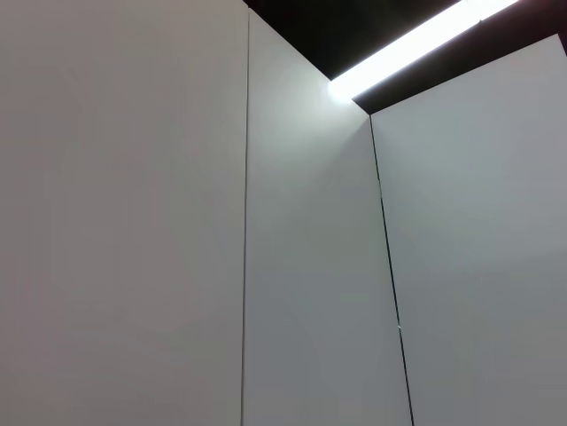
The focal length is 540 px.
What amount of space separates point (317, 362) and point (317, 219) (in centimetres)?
23.5

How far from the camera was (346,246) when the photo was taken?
3.003 feet

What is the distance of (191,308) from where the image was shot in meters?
0.591

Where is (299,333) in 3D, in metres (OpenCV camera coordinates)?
(0.029, 0.158, 0.726)

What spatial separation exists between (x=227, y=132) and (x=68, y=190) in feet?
0.927

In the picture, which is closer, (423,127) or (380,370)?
(380,370)

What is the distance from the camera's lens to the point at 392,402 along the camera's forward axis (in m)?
0.857

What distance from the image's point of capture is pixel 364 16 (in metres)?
3.052

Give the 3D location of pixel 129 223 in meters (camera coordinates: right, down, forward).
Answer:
(-0.154, 0.008, 0.564)

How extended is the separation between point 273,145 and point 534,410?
0.546m

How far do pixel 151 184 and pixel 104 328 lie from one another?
0.176 m

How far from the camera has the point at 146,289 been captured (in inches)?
21.72

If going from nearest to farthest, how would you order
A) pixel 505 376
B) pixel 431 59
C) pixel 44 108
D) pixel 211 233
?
pixel 44 108 < pixel 211 233 < pixel 505 376 < pixel 431 59

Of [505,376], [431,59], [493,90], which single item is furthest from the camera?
[431,59]

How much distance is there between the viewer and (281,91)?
0.918 meters

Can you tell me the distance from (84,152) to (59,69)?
9.2 cm

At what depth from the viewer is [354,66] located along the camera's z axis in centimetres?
329.8

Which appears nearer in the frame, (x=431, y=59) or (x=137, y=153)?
(x=137, y=153)

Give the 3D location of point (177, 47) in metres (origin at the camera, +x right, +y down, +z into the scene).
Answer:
(-0.134, -0.226, 0.731)

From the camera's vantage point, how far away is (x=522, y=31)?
9.652 feet

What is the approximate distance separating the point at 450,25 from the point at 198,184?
8.535 feet

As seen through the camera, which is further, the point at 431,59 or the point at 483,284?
the point at 431,59

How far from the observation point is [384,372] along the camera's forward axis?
0.871 meters
